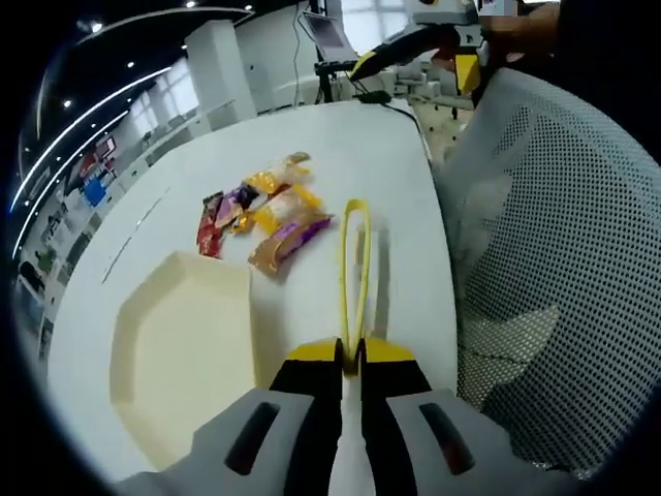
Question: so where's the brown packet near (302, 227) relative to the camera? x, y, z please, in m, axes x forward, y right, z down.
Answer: (0.200, -0.040, -0.017)

